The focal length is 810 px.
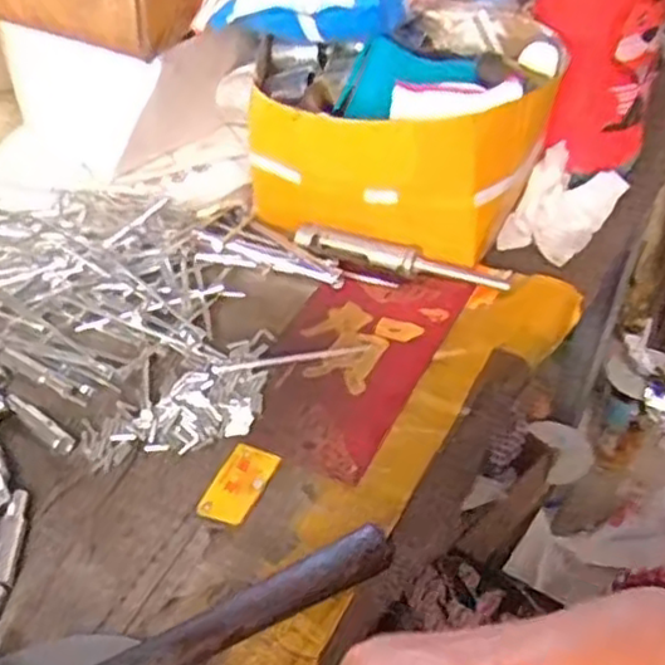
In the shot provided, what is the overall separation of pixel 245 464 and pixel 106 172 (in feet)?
0.98

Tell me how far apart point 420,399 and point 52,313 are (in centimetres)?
22.4

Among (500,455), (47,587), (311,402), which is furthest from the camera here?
(500,455)

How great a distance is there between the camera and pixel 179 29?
52.7 centimetres

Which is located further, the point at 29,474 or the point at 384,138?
the point at 384,138

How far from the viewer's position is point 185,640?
30.5 centimetres

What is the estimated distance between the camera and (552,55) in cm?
50.6

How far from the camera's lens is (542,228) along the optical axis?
52.0cm

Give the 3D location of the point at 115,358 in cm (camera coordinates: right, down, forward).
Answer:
(-12.3, 1.6, 45.8)

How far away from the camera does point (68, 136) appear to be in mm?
621

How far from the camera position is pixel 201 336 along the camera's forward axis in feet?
1.53

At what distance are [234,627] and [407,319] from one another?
0.22 m

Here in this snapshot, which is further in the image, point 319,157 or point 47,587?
point 319,157

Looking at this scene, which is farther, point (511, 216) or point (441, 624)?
point (511, 216)

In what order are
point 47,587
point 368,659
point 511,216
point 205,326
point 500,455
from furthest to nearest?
point 500,455 → point 511,216 → point 205,326 → point 47,587 → point 368,659

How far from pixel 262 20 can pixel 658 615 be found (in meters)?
0.40

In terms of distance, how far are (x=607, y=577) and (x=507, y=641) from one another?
26.56 inches

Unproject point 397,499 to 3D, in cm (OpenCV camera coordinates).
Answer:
(3.1, 8.0, 37.9)

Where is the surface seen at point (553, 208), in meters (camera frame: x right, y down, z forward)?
(0.137, -0.075, 0.522)

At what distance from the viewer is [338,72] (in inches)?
20.92

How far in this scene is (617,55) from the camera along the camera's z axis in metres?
0.51

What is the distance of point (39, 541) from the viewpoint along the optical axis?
368 millimetres

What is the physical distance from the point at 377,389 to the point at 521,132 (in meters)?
0.16
